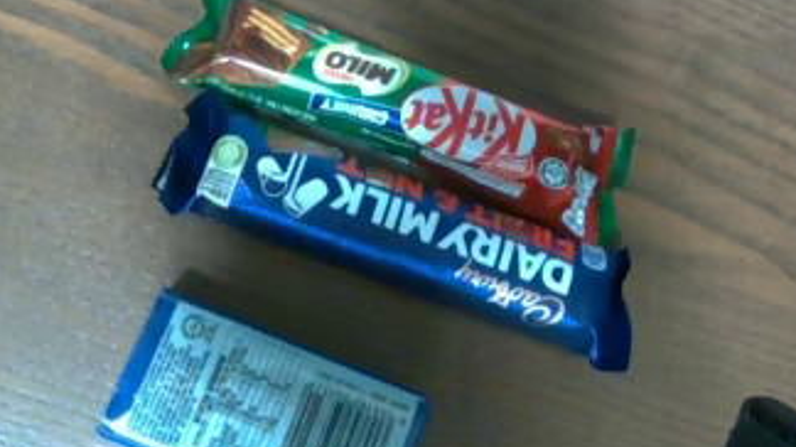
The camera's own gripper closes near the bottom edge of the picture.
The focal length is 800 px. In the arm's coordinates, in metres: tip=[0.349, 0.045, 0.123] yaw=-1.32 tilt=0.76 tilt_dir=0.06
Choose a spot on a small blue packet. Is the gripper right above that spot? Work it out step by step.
Small blue packet: at (234, 404)
Going straight down, the gripper lands at: (270, 414)
Offset right in the image ≈ -0.010 m
Offset up in the image ≈ 0.002 m
Image right, in the arm's axes = (cos(yaw), sin(yaw)) = (cos(-1.32), sin(-1.32)) = (0.248, -0.969)
Image up, in the arm's axes = (-sin(yaw), cos(yaw)) = (0.969, 0.248)
Move = offset right * image right + offset up * image up = -0.010 * (0.248, -0.969) + 0.002 * (0.969, 0.248) = (-0.001, 0.010) m
New position = tip + move = (0.349, 0.045) + (-0.001, 0.010) = (0.348, 0.055) m
Length of the move = sqrt((-0.001)^2 + 0.010^2) = 0.010 m
Lined up (within 0.02 m)? 0.010 < 0.02, so yes
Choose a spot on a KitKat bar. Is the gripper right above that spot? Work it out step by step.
KitKat bar: at (539, 165)
Going straight down, the gripper lands at: (270, 414)
Offset right in the image ≈ 0.075 m
Offset up in the image ≈ 0.068 m
Image right, in the arm's axes = (cos(yaw), sin(yaw)) = (cos(-1.32), sin(-1.32)) = (0.248, -0.969)
Image up, in the arm's axes = (-sin(yaw), cos(yaw)) = (0.969, 0.248)
Move = offset right * image right + offset up * image up = 0.075 * (0.248, -0.969) + 0.068 * (0.969, 0.248) = (0.084, -0.056) m
New position = tip + move = (0.349, 0.045) + (0.084, -0.056) = (0.433, -0.011) m
Length of the move = sqrt(0.084^2 + (-0.056)^2) = 0.101 m
Lined up (within 0.02 m)? 0.101 >= 0.02, so no
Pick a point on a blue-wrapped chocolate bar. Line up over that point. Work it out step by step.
Blue-wrapped chocolate bar: at (256, 178)
Going straight down, the gripper lands at: (270, 414)
Offset right in the image ≈ -0.006 m
Offset up in the image ≈ 0.062 m
Image right, in the arm's axes = (cos(yaw), sin(yaw)) = (cos(-1.32), sin(-1.32)) = (0.248, -0.969)
Image up, in the arm's axes = (-sin(yaw), cos(yaw)) = (0.969, 0.248)
Move = offset right * image right + offset up * image up = -0.006 * (0.248, -0.969) + 0.062 * (0.969, 0.248) = (0.059, 0.021) m
New position = tip + move = (0.349, 0.045) + (0.059, 0.021) = (0.408, 0.066) m
Length of the move = sqrt(0.059^2 + 0.021^2) = 0.063 m
Already lined up (within 0.02 m)? 0.063 >= 0.02, so no
